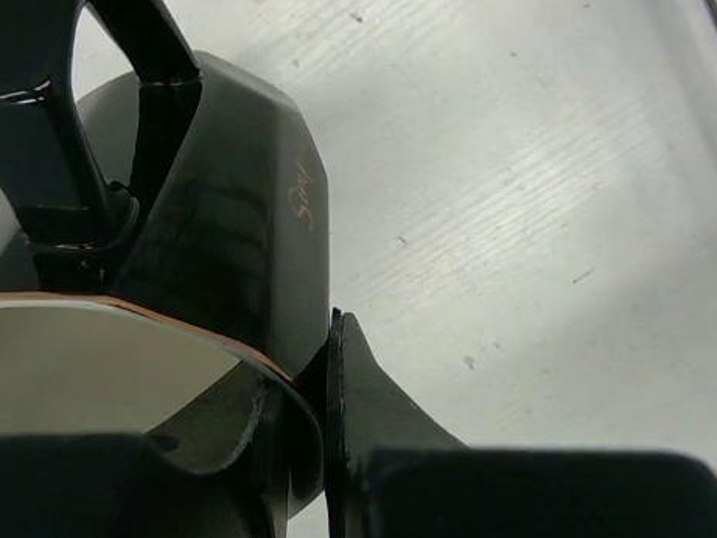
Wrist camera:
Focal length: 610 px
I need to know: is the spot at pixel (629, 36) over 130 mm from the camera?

yes

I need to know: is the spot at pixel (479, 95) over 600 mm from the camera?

no

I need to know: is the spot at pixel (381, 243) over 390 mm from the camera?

no

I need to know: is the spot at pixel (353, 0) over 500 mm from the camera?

no

